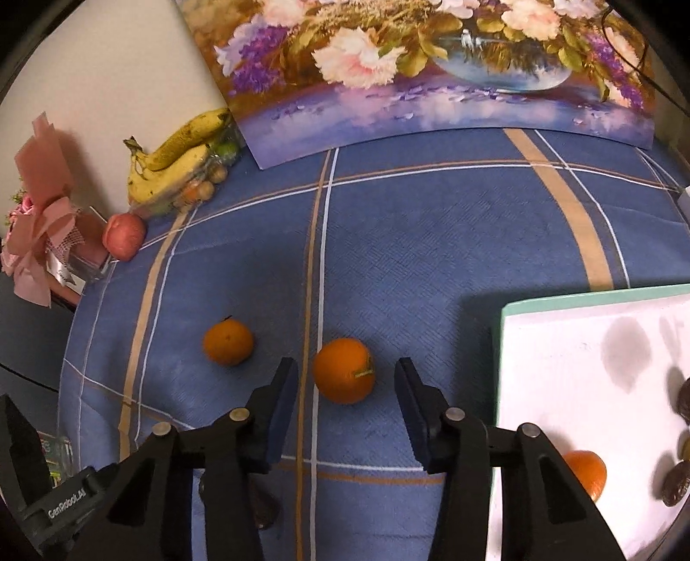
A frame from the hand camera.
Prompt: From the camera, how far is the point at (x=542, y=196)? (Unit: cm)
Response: 15.6

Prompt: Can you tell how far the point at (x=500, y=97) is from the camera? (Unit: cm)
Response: 17.9

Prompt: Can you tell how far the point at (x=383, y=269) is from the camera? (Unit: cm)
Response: 17.5

